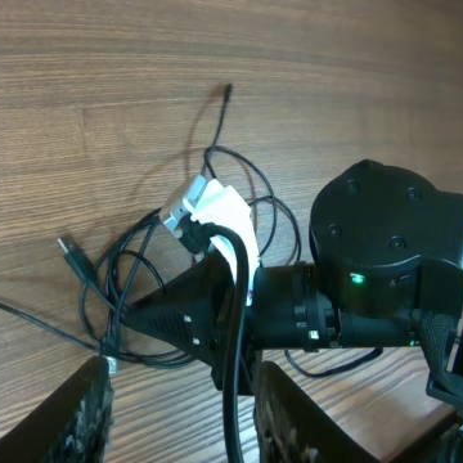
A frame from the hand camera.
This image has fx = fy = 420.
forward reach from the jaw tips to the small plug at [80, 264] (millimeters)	219
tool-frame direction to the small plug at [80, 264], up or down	down
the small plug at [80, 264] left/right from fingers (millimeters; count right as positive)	-87
